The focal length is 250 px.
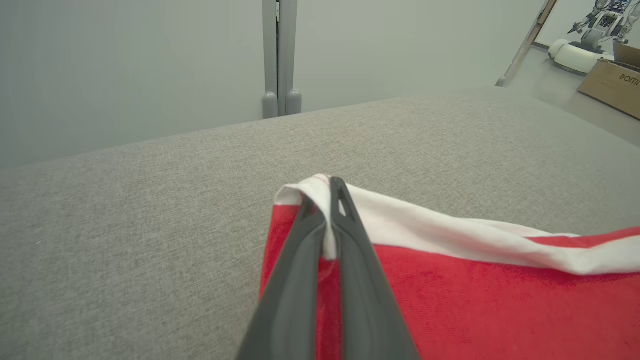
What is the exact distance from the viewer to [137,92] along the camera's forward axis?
1.546ft

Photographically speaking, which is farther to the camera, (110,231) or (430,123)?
(430,123)

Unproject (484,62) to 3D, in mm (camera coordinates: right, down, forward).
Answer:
(629, -416, 910)

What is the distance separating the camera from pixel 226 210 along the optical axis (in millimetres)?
168

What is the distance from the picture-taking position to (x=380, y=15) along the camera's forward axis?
0.616m

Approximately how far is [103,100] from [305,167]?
48.3cm

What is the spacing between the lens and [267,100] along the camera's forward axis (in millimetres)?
616

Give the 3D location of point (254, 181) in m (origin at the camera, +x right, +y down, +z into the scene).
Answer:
(-0.051, 0.008, 0.193)

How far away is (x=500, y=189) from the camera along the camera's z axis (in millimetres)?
219

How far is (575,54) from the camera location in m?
2.419

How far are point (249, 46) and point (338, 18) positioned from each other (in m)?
0.223

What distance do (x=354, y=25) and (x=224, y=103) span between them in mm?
374

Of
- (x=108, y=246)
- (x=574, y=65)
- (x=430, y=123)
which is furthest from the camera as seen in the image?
(x=574, y=65)

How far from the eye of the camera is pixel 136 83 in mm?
460

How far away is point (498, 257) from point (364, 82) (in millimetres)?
671

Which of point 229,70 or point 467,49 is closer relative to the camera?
point 229,70

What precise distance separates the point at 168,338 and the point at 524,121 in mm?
473

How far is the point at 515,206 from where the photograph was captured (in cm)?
20.4

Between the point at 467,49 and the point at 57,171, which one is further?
the point at 467,49

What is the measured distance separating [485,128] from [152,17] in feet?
1.831

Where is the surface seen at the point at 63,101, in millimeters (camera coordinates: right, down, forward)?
(-462, -126, 417)

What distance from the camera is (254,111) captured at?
2.053 feet

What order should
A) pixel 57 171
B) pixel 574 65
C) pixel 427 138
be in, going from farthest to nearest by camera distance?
1. pixel 574 65
2. pixel 427 138
3. pixel 57 171
